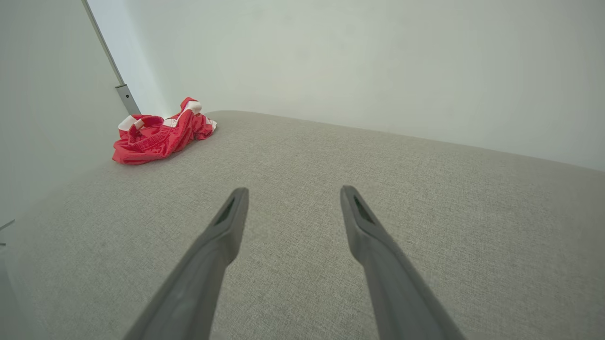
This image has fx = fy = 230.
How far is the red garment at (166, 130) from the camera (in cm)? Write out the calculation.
True size ≈ 16.6 cm
Edge pixels: (114, 147), (206, 118)
Size in the image = √((206 − 114)² + (147 − 118)²) = 96 px
Depth = focal length × true size / size in the image = 230 × 16.6 / 96 = 39.8 cm
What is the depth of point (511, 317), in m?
0.15
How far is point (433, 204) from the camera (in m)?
0.23
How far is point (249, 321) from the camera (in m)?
0.17
